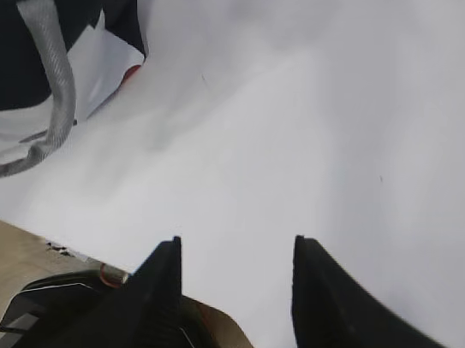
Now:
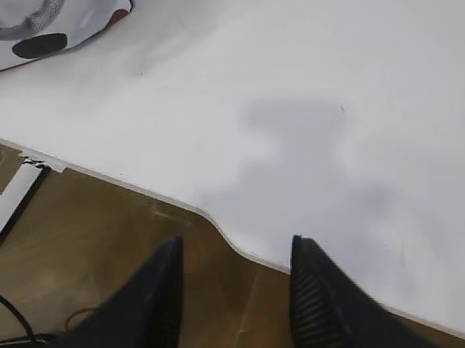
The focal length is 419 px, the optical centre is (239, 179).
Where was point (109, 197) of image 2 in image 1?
hidden
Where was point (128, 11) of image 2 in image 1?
[141, 64]
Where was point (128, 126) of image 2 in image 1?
[152, 216]
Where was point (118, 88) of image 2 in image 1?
[138, 168]
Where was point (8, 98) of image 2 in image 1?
[25, 183]
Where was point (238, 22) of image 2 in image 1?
[268, 74]
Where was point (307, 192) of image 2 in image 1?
hidden
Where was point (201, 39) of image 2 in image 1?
[226, 100]
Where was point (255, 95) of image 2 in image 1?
[286, 176]
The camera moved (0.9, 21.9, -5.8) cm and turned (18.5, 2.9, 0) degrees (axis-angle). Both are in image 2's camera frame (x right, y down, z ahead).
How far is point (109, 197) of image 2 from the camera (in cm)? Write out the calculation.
Match in image 1: hidden, so can't triangulate
Depth ≈ 126.9 cm
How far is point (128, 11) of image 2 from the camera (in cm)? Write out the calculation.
Match in image 1: (141, 64)
Lens distortion: small
Corrected for the turn = (141, 64) rotated by (-18.5, -2.9, 0) degrees = (122, 202)
Disparity in y = 202 − 11 = 191 px
Pixels from centre = 202 − 179 = 23 px
Depth = (focal length × move down − pixels from centre × move ahead) / disparity = (419 × 21.9 − 23 × (-5.8)) / 191 = (9176.1 − (-133.4)) / 191 = 9309.5 / 191 = 48.7 cm
